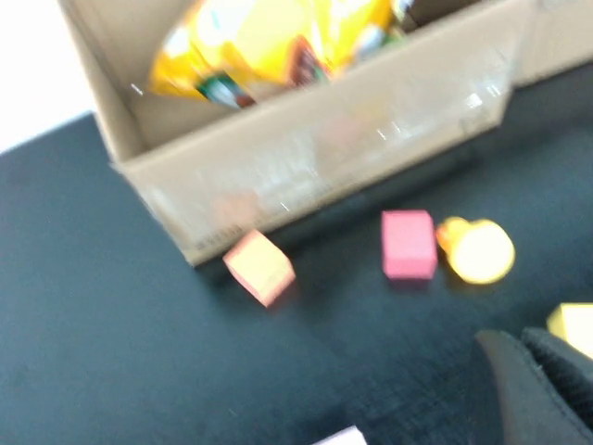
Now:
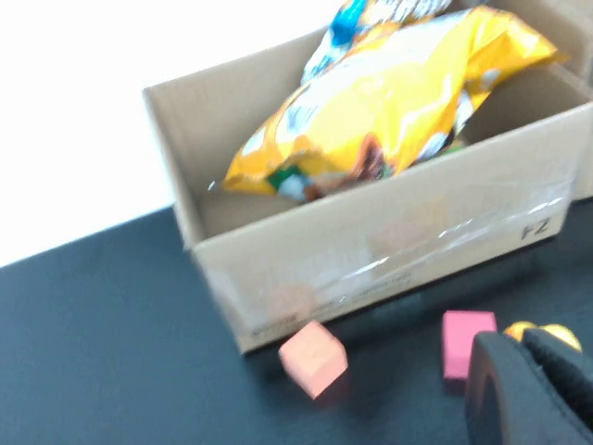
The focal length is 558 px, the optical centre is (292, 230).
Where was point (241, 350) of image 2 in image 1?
[190, 263]
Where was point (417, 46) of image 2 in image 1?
out of view
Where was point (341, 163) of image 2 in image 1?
[269, 71]
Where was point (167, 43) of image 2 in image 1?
out of view
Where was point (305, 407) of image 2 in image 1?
[254, 312]
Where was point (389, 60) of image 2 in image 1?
out of view
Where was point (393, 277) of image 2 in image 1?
[335, 180]
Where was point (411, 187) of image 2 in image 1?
[348, 89]
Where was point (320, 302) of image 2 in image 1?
[264, 210]
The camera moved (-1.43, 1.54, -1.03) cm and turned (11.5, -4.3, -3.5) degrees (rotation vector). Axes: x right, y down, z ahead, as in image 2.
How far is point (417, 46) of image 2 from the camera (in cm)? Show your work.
In image 1: out of view, so can't triangulate
Estimated depth ≈ 38.2 cm
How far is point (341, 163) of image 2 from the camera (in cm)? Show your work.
In image 1: (269, 71)
Lens distortion: small
Without the rotation = (269, 71) rotated by (-11.5, 4.3, 3.5) degrees = (317, 187)
Shift in x = 317 − 341 = -24 px
Pixels from centre = 317 − 292 = 25 px
Depth = (focal length × move right − pixels from centre × move ahead) ÷ shift = (558 × (-1.43) − 25 × (-1.03)) ÷ (-24) = (-797.94 − (-25.75)) ÷ (-24) = -772.19 ÷ (-24) = 32.2 cm
